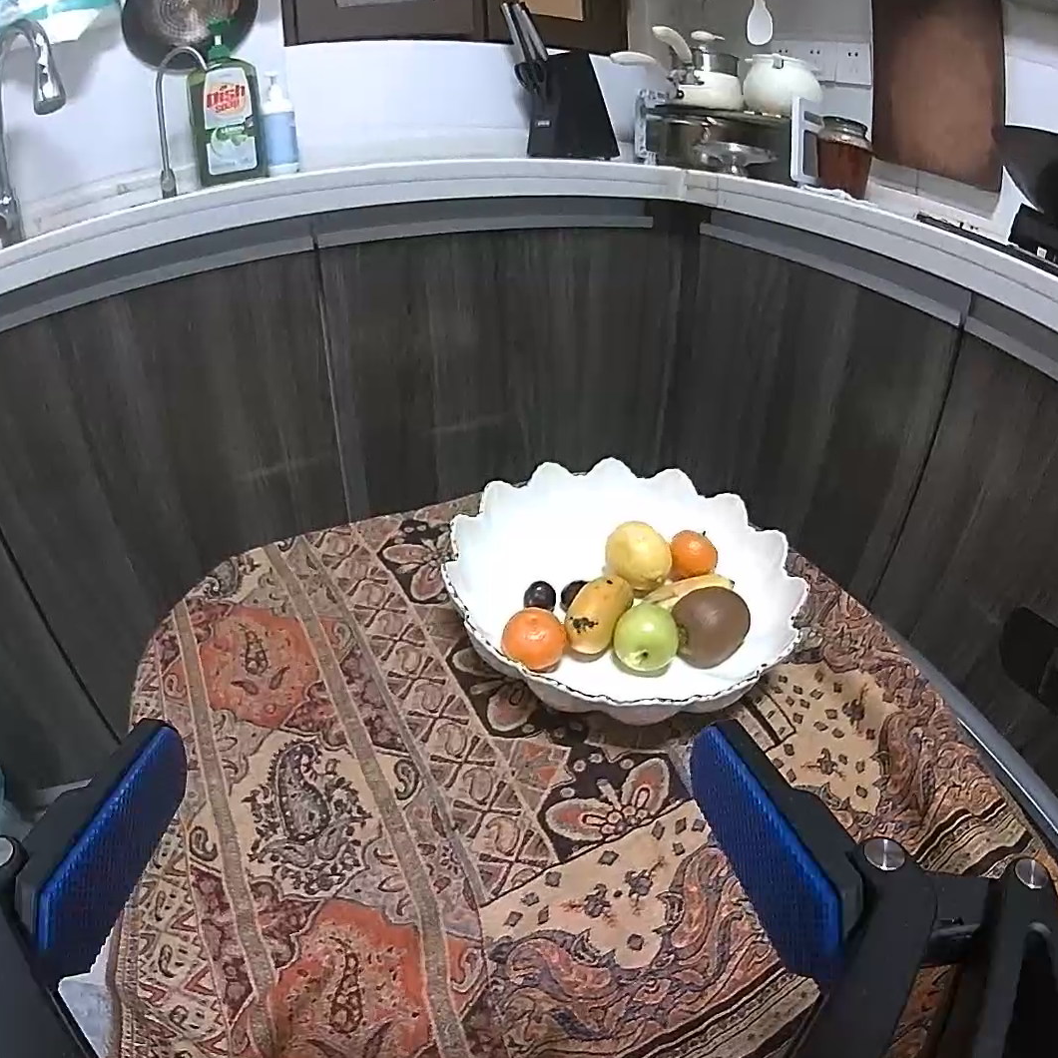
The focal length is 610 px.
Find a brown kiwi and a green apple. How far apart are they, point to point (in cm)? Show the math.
Brown kiwi: pixel (713, 626), depth: about 41.5 cm
Green apple: pixel (646, 638), depth: about 41.7 cm
Offset in the image plane: about 5.3 cm
Depth offset = 41.7 - 41.5 = 0.2 cm
Total distance = sqrt(offset in the image plane^2 + depth offset^2) = sqrt(5.3^2 + 0.2^2) = 5.3 cm
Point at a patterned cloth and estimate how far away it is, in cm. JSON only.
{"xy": [366, 830], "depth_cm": 34.6}
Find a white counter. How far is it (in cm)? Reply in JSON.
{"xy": [446, 192], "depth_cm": 51.8}
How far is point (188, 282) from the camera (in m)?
0.50
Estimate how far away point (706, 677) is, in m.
0.42
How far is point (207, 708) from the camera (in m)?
0.43
